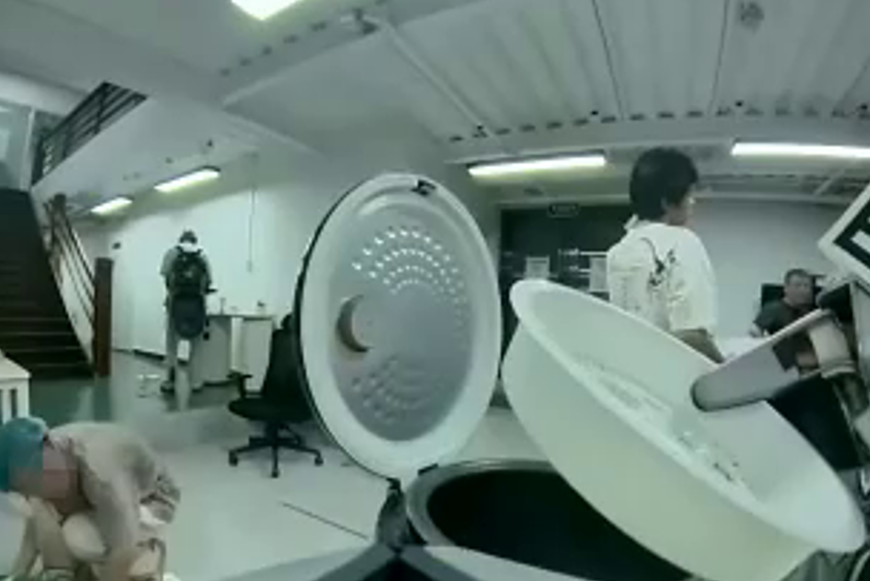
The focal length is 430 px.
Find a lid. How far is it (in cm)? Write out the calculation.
Position in the image: (396, 281)
Edges: (397, 173), (397, 479)
Apparent size = 479 - 173 = 306 px
True size ≈ 25.8 cm
Distance = focal length * true size / apparent size = 430 * 25.8 / 306 = 36.3 cm
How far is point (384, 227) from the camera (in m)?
0.355
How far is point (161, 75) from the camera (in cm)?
259.5
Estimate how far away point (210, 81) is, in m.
2.891
